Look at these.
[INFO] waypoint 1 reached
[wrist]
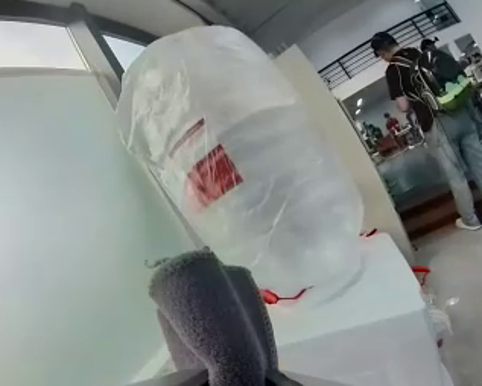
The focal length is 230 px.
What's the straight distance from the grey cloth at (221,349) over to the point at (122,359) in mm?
approx. 656 millimetres
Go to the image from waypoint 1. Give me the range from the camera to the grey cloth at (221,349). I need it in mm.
approx. 76 millimetres
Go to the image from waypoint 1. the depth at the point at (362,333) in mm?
approx. 238 millimetres
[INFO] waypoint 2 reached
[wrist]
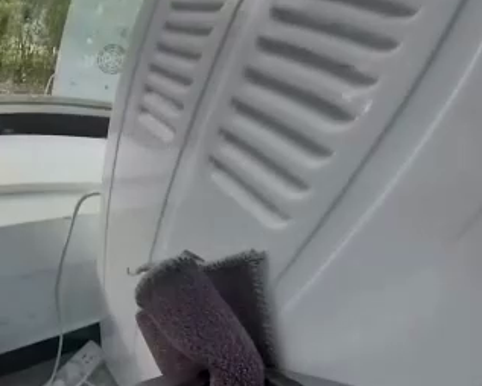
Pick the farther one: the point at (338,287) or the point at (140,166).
the point at (140,166)
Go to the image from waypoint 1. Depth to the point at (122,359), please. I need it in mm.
approx. 488 millimetres
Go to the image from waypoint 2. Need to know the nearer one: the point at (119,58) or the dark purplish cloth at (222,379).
the dark purplish cloth at (222,379)
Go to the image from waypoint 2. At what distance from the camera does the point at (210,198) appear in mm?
approx. 117 millimetres
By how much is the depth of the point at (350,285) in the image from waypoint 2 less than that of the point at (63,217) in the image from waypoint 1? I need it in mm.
541 millimetres
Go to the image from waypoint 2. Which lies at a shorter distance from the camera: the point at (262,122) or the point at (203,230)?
the point at (262,122)
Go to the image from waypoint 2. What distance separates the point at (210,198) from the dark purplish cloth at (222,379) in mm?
approx. 84 millimetres
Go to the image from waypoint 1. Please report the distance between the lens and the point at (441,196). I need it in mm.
approx. 1911 millimetres
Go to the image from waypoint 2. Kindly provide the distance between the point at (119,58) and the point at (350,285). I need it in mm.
approx. 1072 millimetres
